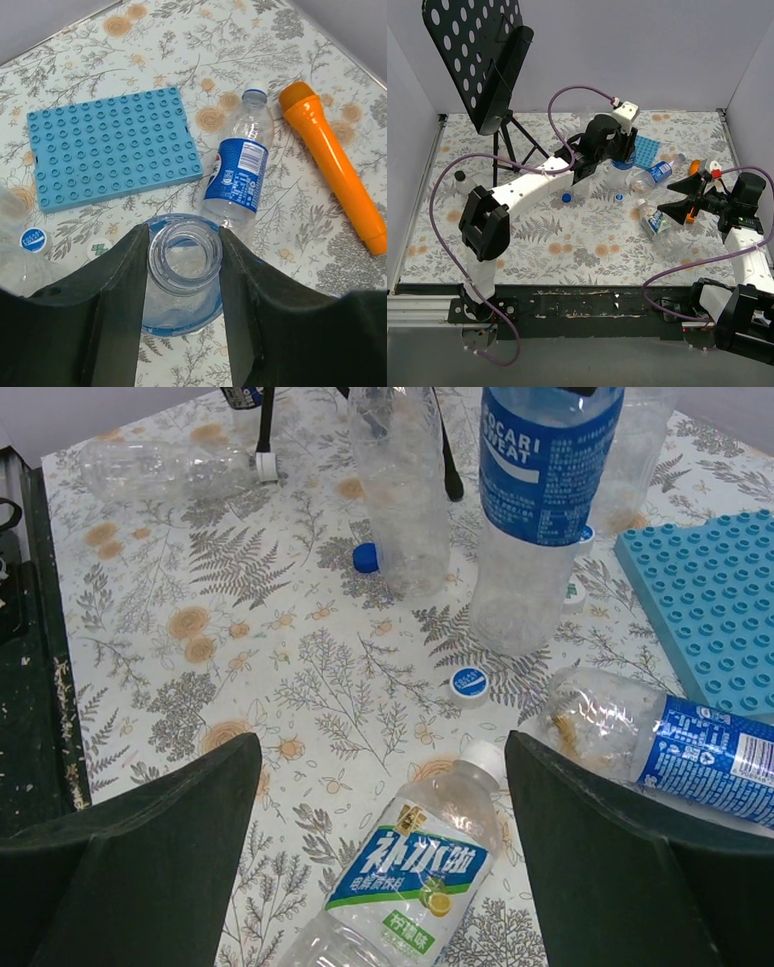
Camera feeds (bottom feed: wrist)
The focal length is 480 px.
Relative to my fingertips, how far to the side is the white cap near (482, 758) (centimeters)? Roughly is fine. Return JSON. Use signs: + is left.
Answer: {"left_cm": -6}
Compute the distance along the gripper's forward axis from the finger tips to the white cap near (482, 758). (in centimeters) Roughly is fine. Return JSON.
Answer: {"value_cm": 7}
